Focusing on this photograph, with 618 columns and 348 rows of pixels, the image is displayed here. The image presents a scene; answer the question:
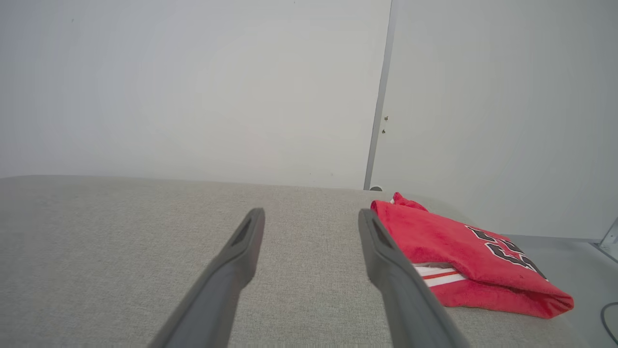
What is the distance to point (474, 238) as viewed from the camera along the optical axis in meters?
0.321

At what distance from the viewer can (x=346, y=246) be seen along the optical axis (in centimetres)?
32.5

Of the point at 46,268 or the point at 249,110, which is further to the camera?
the point at 249,110

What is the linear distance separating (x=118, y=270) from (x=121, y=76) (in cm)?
60.1

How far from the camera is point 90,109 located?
2.151ft

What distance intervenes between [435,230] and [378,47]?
47.9 centimetres

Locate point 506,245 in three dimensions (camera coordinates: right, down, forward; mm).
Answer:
(279, 75, 329)

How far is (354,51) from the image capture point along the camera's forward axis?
581mm

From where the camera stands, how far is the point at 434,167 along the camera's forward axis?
0.765m

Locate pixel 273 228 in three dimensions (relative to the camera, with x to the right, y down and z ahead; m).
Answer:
(-0.052, 0.053, 0.348)

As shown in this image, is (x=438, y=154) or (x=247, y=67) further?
(x=438, y=154)

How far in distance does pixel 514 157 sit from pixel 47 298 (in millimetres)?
1081

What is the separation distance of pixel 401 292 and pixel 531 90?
913 millimetres

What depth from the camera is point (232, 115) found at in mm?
653

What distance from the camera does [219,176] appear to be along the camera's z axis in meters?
0.729

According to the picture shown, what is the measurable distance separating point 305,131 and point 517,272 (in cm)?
54.0

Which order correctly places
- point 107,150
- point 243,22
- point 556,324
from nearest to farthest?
1. point 556,324
2. point 243,22
3. point 107,150

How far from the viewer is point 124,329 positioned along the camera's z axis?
8.25 inches

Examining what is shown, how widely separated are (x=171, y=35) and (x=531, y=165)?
112.1 centimetres

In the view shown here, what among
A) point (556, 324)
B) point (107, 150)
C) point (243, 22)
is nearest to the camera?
point (556, 324)

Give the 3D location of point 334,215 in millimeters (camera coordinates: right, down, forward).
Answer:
(41, 38, 395)

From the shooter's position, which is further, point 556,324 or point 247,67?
point 247,67

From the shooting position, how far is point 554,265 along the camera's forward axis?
85.9 centimetres
